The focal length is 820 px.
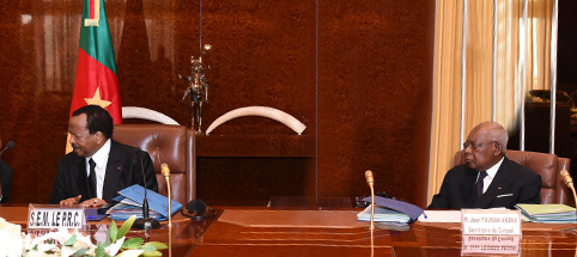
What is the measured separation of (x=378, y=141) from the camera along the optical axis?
6.26 meters

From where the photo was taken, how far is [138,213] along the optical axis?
301 centimetres

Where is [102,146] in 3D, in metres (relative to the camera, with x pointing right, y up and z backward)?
(-0.87, -0.08, -3.84)

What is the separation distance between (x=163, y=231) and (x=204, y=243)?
0.29 meters

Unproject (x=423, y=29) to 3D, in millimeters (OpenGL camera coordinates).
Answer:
(1010, 744, -6161)

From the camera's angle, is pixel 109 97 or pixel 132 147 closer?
pixel 132 147

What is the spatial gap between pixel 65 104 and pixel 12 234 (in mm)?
5127

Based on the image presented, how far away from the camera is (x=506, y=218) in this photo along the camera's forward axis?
8.48 ft

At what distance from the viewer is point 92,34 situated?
5.58 m

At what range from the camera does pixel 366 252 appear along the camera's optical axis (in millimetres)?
2393

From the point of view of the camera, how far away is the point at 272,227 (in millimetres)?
2893

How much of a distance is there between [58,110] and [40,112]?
0.46 feet

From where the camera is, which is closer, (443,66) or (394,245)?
(394,245)

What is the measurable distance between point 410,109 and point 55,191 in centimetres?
312

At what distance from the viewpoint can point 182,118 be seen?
6299mm

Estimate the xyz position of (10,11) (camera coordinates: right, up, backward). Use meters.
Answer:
(-2.12, 0.89, -6.30)

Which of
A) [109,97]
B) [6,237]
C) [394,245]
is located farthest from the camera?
[109,97]

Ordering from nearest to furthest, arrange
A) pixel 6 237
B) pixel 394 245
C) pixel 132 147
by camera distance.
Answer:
pixel 6 237 → pixel 394 245 → pixel 132 147

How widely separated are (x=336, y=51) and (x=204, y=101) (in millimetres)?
1061

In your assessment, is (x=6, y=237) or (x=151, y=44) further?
(x=151, y=44)

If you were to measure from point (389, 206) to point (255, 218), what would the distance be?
518mm

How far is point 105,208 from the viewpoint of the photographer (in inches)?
122

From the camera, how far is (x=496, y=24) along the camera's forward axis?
236 inches
